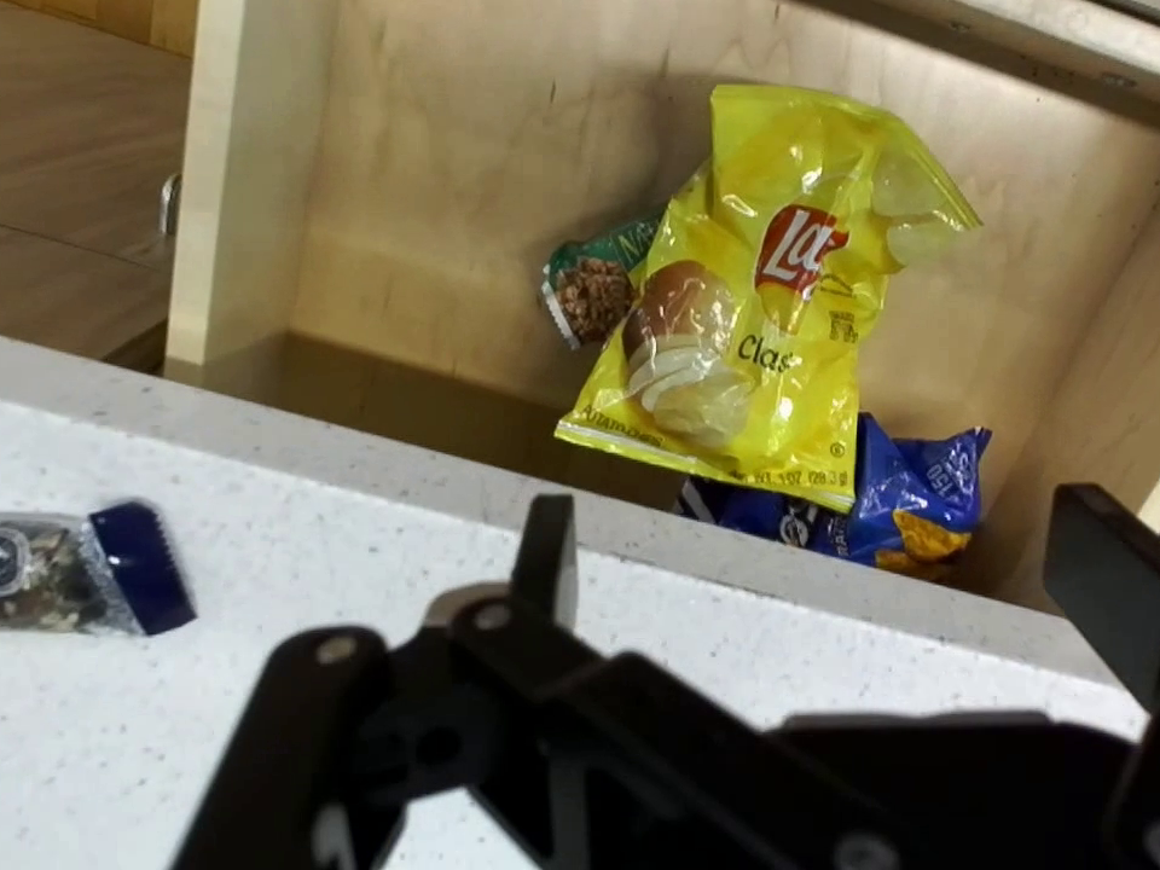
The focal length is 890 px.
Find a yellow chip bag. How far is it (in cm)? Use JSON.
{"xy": [766, 314], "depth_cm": 34.1}
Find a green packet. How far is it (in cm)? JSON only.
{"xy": [597, 284], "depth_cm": 36.8}
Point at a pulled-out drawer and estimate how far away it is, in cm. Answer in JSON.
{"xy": [446, 145], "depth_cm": 36.9}
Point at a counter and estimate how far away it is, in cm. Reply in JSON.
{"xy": [265, 508], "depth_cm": 25.9}
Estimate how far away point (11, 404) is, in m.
0.246
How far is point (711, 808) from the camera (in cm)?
7.6
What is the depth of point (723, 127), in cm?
32.0
